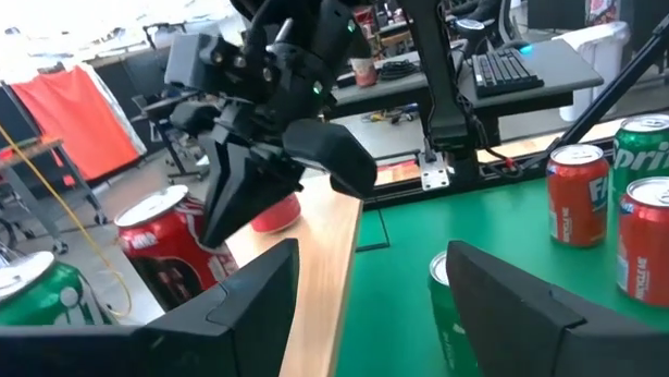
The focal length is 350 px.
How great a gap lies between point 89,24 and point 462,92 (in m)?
5.24

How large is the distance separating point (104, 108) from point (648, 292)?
5.59 metres

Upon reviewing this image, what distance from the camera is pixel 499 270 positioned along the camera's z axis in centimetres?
8.1

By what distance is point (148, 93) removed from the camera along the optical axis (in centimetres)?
381.6

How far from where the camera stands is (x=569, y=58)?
1.00 metres

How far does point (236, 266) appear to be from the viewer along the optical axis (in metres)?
0.28

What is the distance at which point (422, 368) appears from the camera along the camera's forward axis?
1.217 feet

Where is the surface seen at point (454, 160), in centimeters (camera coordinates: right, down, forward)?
(22.5, -5.2, 65.8)

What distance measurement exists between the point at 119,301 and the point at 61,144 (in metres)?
2.17

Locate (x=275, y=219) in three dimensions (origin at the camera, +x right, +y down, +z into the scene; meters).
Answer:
(-0.068, 0.036, 0.413)

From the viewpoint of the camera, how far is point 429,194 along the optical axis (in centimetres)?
67.6

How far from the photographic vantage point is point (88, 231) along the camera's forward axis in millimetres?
3623

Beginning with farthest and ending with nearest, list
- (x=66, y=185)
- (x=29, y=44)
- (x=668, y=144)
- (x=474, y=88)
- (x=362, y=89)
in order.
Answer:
(x=29, y=44)
(x=66, y=185)
(x=362, y=89)
(x=474, y=88)
(x=668, y=144)

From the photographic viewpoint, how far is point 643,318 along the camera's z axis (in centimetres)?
34.2

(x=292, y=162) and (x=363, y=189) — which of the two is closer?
(x=363, y=189)

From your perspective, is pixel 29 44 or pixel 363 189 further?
pixel 29 44

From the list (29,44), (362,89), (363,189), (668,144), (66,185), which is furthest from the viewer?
(29,44)

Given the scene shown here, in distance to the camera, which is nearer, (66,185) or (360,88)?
(360,88)

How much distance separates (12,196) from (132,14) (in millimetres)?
2644

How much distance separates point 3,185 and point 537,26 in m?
6.28

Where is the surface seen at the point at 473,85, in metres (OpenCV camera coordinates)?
(0.400, -0.295, 1.003)

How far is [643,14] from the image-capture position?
7.981 ft

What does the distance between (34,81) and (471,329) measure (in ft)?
18.05
